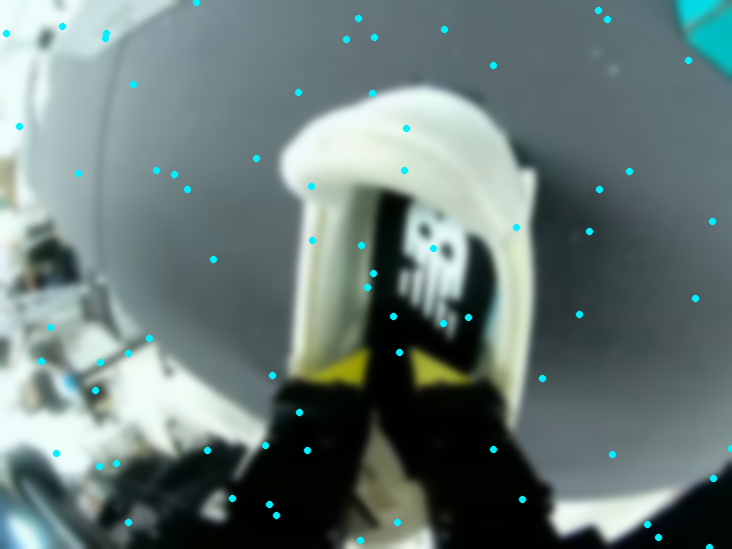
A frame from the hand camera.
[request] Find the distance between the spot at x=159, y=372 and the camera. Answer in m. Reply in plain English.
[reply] About 1.876 metres.
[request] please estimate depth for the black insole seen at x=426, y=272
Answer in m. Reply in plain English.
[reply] It's about 0.123 metres away.
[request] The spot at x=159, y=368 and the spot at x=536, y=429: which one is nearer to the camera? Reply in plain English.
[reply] The spot at x=536, y=429, I think.
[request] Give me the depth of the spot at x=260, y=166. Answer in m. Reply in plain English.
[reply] Looks like 0.186 metres.
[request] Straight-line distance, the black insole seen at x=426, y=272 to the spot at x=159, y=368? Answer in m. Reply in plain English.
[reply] That's roughly 2.475 metres.
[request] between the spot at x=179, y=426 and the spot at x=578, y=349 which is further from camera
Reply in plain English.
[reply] The farther one is the spot at x=179, y=426.
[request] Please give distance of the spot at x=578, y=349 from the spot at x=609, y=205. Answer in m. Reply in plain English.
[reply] Just about 0.090 metres.
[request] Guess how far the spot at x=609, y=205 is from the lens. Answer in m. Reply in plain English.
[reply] 0.123 metres or so.
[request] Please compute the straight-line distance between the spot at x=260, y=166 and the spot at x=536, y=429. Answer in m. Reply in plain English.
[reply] That's roughly 0.270 metres.
